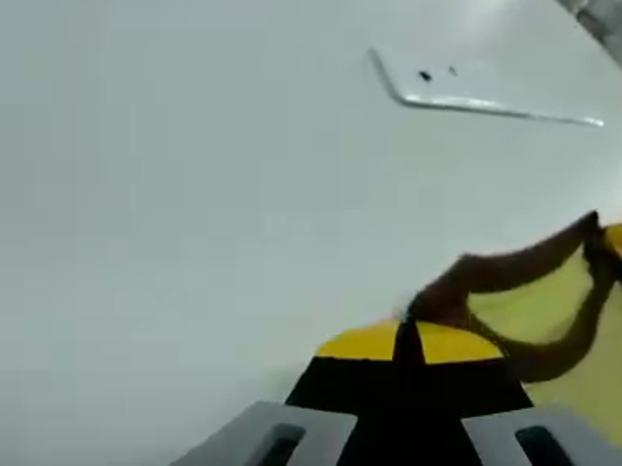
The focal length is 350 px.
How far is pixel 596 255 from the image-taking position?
16.5 cm

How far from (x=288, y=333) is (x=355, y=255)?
43 millimetres

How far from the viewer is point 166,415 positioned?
0.315ft

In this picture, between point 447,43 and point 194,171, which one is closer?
point 194,171

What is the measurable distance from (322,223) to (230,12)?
15.9cm

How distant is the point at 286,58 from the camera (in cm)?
18.4

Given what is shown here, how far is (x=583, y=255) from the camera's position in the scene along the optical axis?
0.164 meters

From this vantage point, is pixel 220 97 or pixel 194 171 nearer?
pixel 194 171

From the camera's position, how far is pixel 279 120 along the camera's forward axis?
16.2cm

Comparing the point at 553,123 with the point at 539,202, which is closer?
the point at 539,202

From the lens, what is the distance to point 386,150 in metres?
0.170

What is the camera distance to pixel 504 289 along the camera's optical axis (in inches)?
5.56

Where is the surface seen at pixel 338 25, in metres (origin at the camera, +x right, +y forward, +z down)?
(0.013, 0.216, -0.146)

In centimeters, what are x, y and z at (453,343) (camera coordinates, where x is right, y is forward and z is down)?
(3.8, 8.9, 3.2)

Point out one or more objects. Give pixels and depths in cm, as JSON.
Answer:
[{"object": "flat white strip", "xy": [476, 99], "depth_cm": 21.4}]

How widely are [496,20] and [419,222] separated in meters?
0.351

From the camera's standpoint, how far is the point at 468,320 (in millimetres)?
126

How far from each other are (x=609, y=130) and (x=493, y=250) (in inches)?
12.07
